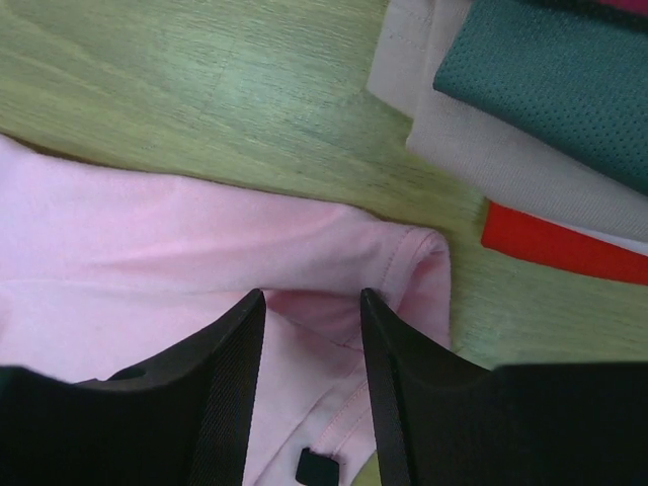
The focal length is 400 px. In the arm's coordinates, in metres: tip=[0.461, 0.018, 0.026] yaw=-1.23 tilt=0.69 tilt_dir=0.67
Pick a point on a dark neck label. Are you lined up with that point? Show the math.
Dark neck label: at (316, 468)
Spot straight below the gripper: (313, 294)
Error right in the image ≈ -0.001 m
Error up in the image ≈ -0.080 m
Image right, in the arm's axes = (cos(yaw), sin(yaw)) = (cos(-1.23), sin(-1.23)) = (0.334, -0.942)
Image up, in the arm's axes = (-sin(yaw), cos(yaw)) = (0.942, 0.334)
Move = error right × image right + error up × image up = -0.001 × (0.334, -0.942) + (-0.080) × (0.942, 0.334) = (-0.076, -0.026) m
New position = tip + move = (0.461, 0.018) + (-0.076, -0.026) = (0.385, -0.008) m
Distance to move = √((-0.076)² + (-0.026)²) = 0.080 m
Lined up (within 0.02 m)? 0.080 ≥ 0.02, so no
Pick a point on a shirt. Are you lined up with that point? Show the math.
Shirt: at (203, 233)
Spot straight below the gripper: (313, 294)
Error right in the image ≈ -0.048 m
Error up in the image ≈ 0.021 m
Image right, in the arm's axes = (cos(yaw), sin(yaw)) = (cos(-1.23), sin(-1.23)) = (0.334, -0.942)
Image up, in the arm's axes = (-sin(yaw), cos(yaw)) = (0.942, 0.334)
Move = error right × image right + error up × image up = -0.048 × (0.334, -0.942) + 0.021 × (0.942, 0.334) = (0.004, 0.052) m
New position = tip + move = (0.461, 0.018) + (0.004, 0.052) = (0.465, 0.070) m
Distance to move = √(0.004² + 0.052²) = 0.052 m
Lined up (within 0.02 m)? 0.052 ≥ 0.02, so no
